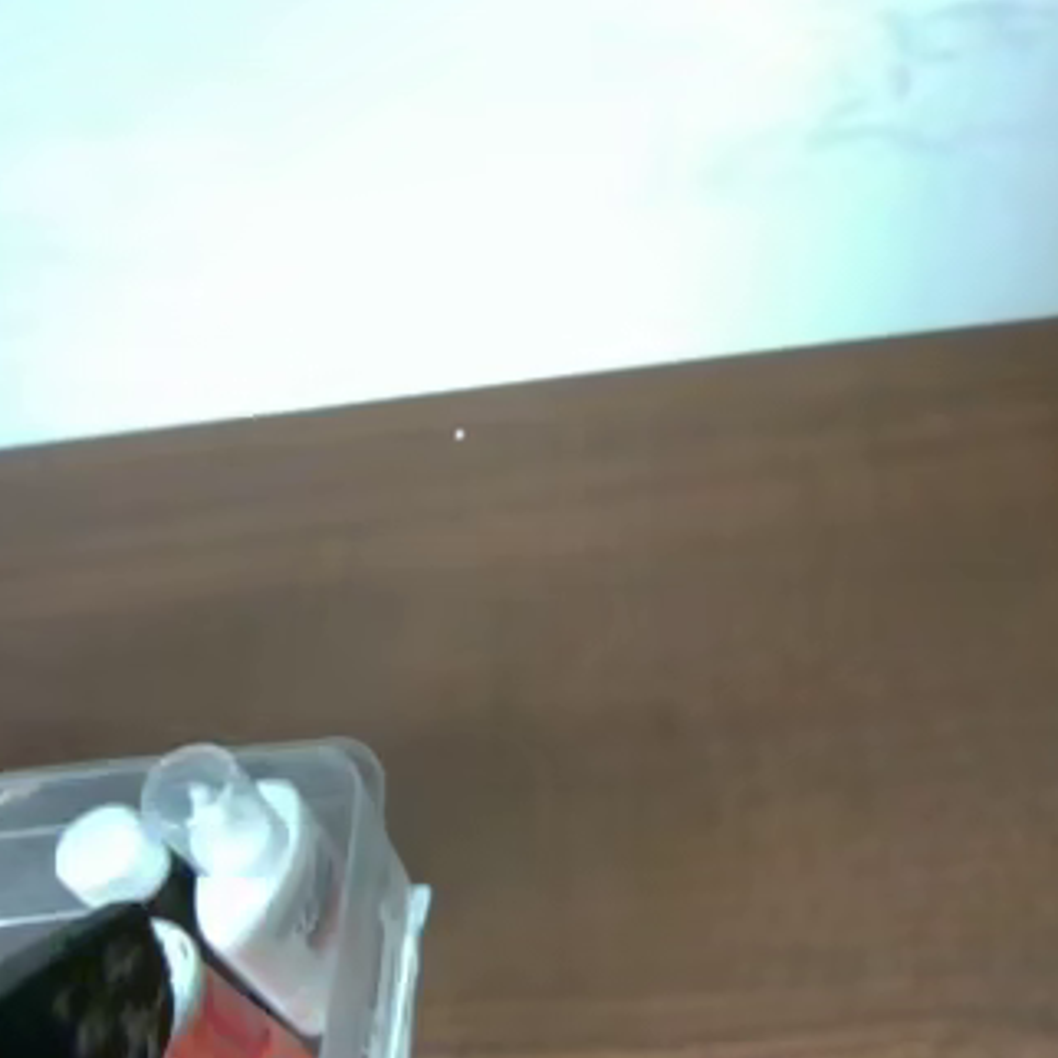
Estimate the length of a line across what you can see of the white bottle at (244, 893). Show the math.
Physical size ~ 4.6 cm
Opposite edges: (197, 917), (330, 852)
Apparent size = sqrt((330 - 197)**2 + (917 - 852)**2) = 148 px
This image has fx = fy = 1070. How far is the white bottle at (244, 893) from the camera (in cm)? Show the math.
Depth = focal length * physical size / apparent size = 1070 * 4.6 / 148 = 33.3 cm
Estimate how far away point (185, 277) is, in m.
0.602
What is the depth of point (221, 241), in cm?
58.8
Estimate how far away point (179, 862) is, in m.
0.354
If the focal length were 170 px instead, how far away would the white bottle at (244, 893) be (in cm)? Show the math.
Depth = focal length * physical size / apparent size = 170 * 4.6 / 148 = 5.3 cm
